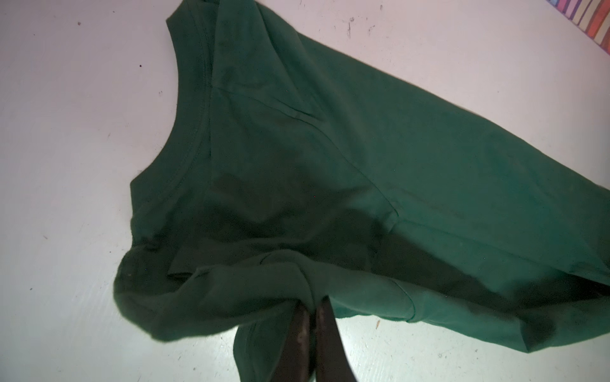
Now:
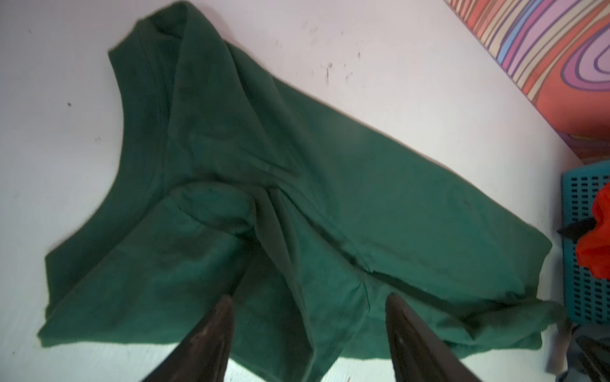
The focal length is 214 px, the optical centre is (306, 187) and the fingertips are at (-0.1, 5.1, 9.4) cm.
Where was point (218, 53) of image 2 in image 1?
[249, 11]
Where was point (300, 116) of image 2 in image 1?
[324, 68]
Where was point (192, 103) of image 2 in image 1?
[229, 56]
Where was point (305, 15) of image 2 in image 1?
out of view
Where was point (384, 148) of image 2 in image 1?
[409, 97]
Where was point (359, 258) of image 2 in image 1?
[386, 203]
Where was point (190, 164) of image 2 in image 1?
[229, 110]
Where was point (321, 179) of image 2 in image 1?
[346, 126]
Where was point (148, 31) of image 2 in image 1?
[194, 2]
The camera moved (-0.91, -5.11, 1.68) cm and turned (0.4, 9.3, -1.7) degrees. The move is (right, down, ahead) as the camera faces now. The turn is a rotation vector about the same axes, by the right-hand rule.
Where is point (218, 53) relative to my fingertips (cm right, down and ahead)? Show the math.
In image 1: (249, 11)
Lens distortion: small, but non-square pixels can throw off triangulation
Estimated depth ≈ 16.4 cm
Right of the camera ≈ -6.7 cm
Down from the camera ≈ -9.6 cm
Offset = (right, down, depth) - fingertips = (-6.7, -9.6, 16.4) - (-0.1, 5.1, 9.4) = (-6.6, -14.7, 7.0) cm
Between the fingers? no
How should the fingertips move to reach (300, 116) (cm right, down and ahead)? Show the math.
In image 1: (324, 68)
Lens distortion: small, but non-square pixels can throw off triangulation
Estimated depth ≈ 21.1 cm
Right of the camera ≈ -0.5 cm
Down from the camera ≈ -6.5 cm
Offset = (right, down, depth) - fingertips = (-0.5, -6.5, 21.1) - (-0.1, 5.1, 9.4) = (-0.4, -11.6, 11.7) cm
Between the fingers? no
